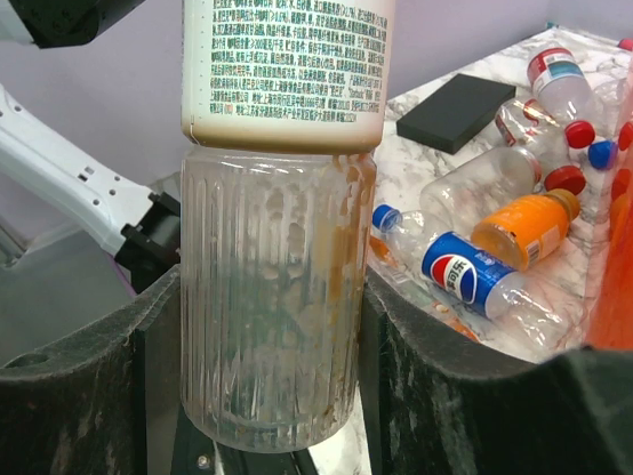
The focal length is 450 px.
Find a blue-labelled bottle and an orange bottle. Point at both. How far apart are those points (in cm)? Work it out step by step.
Blue-labelled bottle: pixel (537, 313), depth ≈ 37.2 cm
Orange bottle: pixel (530, 227), depth ≈ 43.1 cm
Difference across the image ≈ 7.5 cm
Depth difference = 43.1 - 37.2 = 5.9 cm
Distance = √(difference across the image² + depth difference²) = √(7.5² + 5.9²) = 9.5 cm
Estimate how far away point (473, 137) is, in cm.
64.0
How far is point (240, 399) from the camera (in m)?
0.11
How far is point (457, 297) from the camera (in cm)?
43.2
